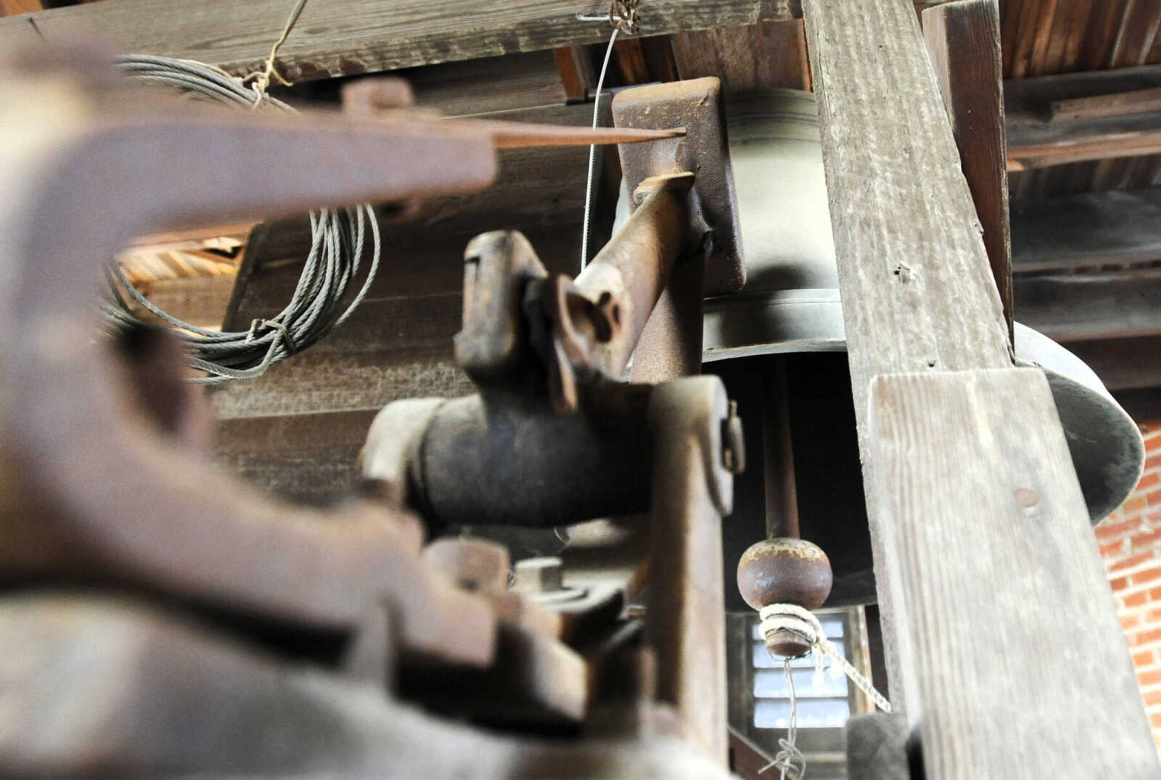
Out of the wire rope located at column 316, row 271 and the rusty clapper ball, closest to the camera is the rusty clapper ball.
The camera sees the white rope located at column 817, row 644 at a depth of 8 ft.
A string stretched from the point at column 658, row 627 to the rusty clapper ball located at column 785, row 583 would measure 3 ft.
The distance between the camera and the point at column 662, row 4 comes out to 9 ft.
Comparing the bolt located at column 733, row 441 and the point at column 405, row 644, the more distant object is the bolt located at column 733, row 441.
Looking at the point at column 888, row 251 and the point at column 658, row 627, the one further back is the point at column 888, row 251.
